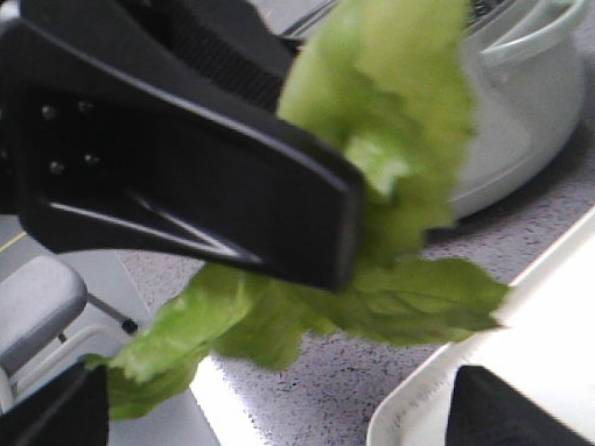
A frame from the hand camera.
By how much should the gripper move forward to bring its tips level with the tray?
0.168 metres more.
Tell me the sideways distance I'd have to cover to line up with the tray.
Estimate: 0.155 metres to the right.
